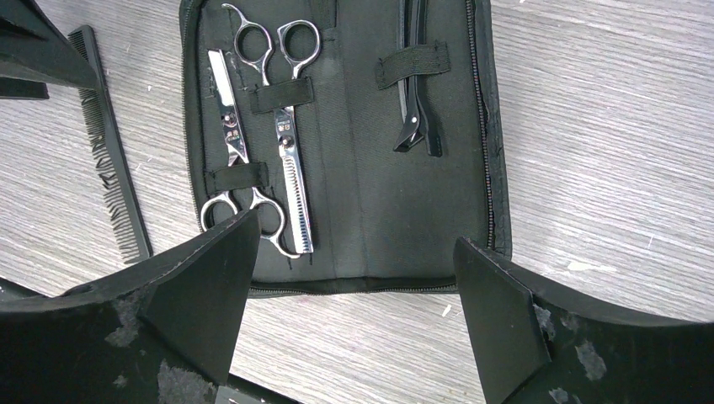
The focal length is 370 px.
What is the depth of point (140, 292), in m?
0.078
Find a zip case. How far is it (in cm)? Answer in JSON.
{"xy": [397, 201], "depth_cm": 21.8}
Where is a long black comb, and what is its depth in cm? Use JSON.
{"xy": [100, 121], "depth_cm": 25.9}
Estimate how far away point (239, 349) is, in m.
0.253
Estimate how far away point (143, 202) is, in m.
0.258
